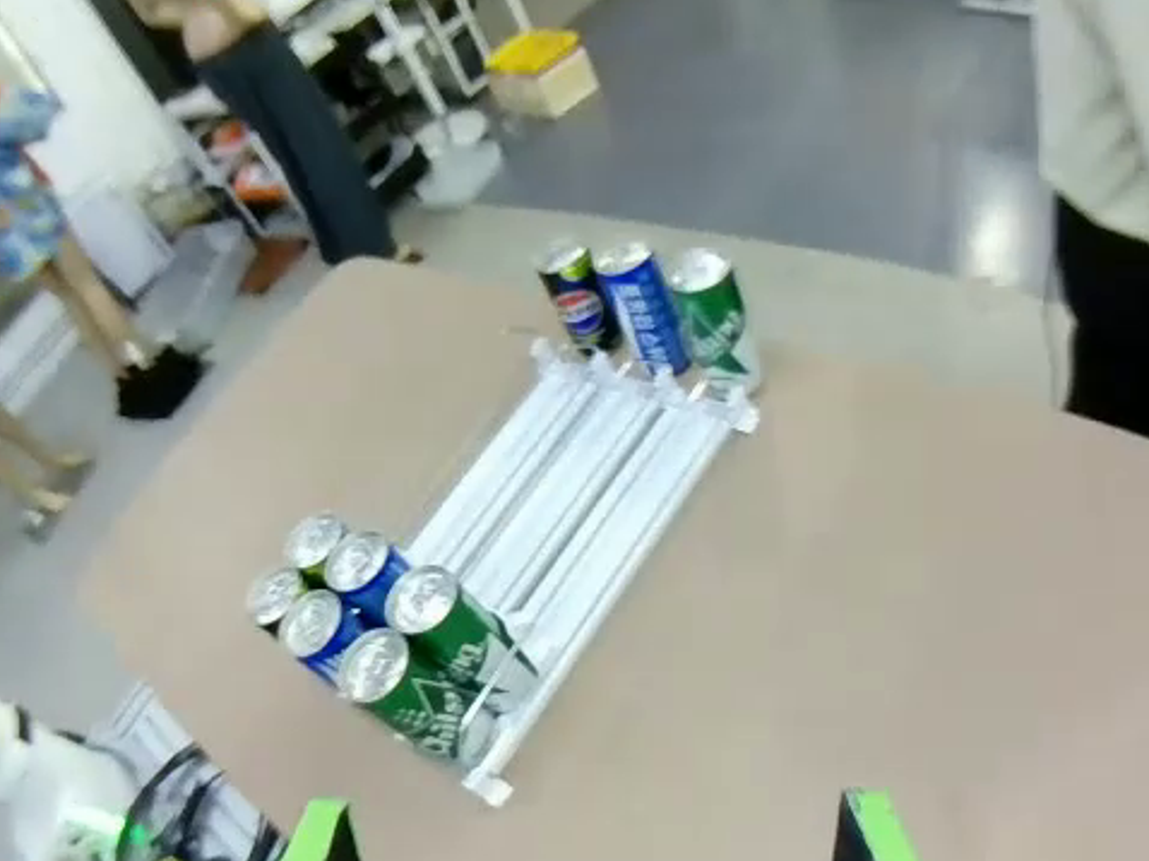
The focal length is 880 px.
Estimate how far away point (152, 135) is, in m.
3.504
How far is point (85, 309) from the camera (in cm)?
256.9
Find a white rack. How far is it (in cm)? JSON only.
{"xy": [558, 511], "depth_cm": 74.1}
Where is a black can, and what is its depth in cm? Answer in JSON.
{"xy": [563, 270], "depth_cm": 75.3}
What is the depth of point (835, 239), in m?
2.173
